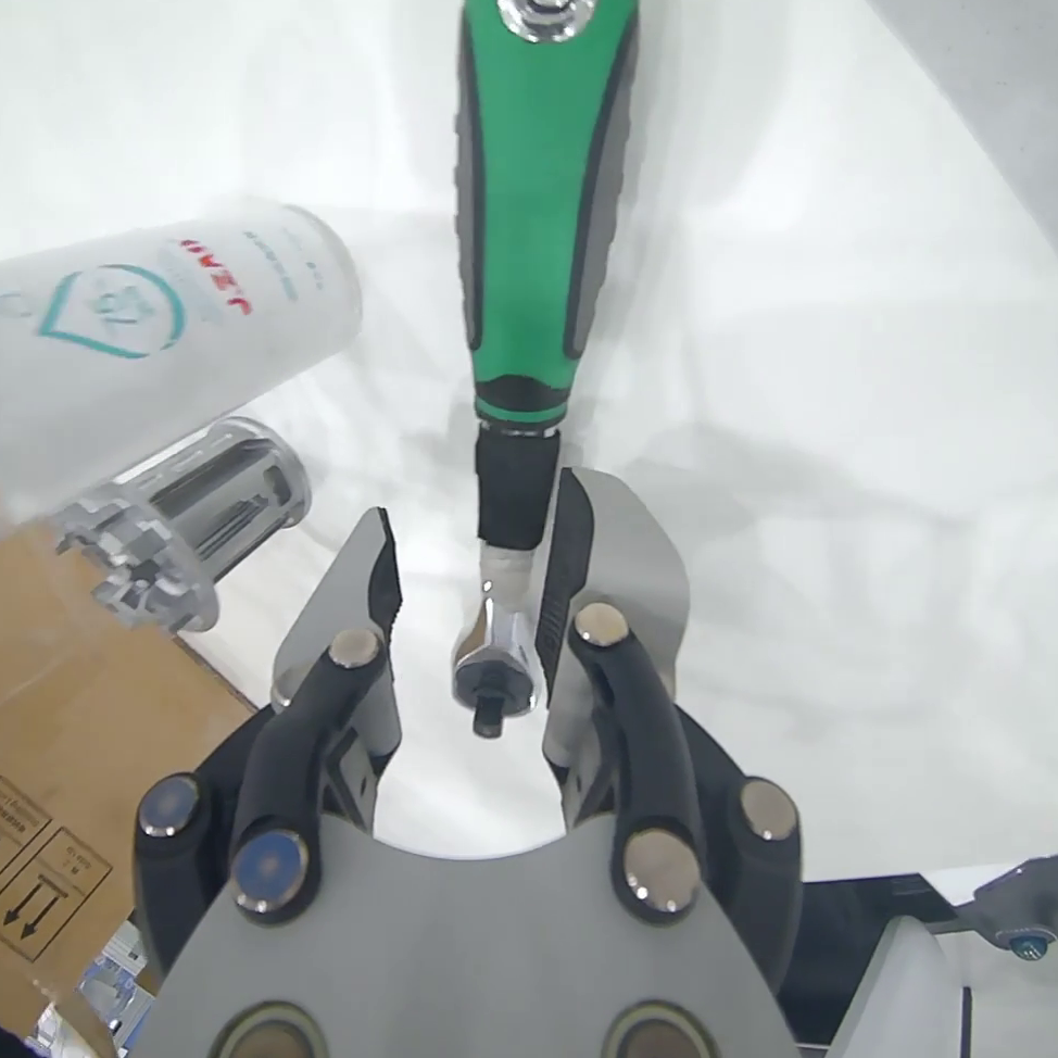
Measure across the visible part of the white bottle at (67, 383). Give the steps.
Physical span ~ 3.7 cm
Edge pixels: (26, 257), (99, 481)
Span in the image = sqrt((99 - 26)**2 + (481 - 257)**2) = 236 px
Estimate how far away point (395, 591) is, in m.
0.114
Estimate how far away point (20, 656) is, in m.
0.252
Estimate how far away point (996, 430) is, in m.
0.096
